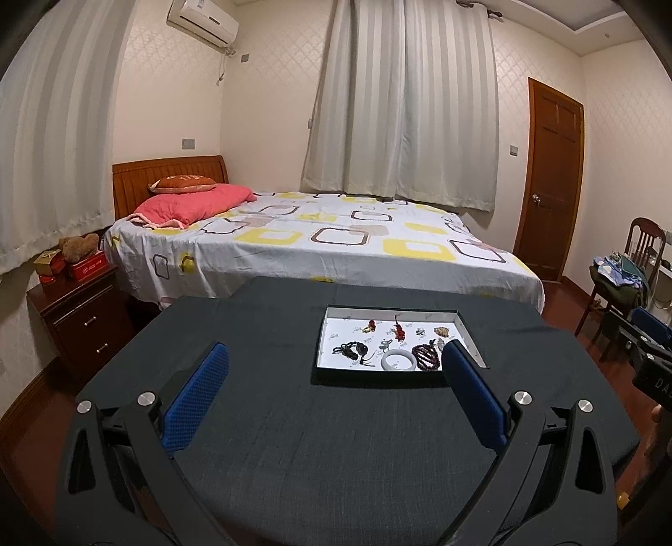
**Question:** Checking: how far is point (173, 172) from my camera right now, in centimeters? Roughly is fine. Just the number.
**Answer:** 154

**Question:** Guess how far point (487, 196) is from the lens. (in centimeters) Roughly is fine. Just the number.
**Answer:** 192

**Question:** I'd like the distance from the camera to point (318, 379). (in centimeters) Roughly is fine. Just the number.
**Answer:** 43

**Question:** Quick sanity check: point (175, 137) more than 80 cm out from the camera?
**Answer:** yes

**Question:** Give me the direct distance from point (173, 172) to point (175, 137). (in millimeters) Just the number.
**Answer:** 310

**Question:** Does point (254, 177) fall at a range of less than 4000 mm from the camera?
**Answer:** yes

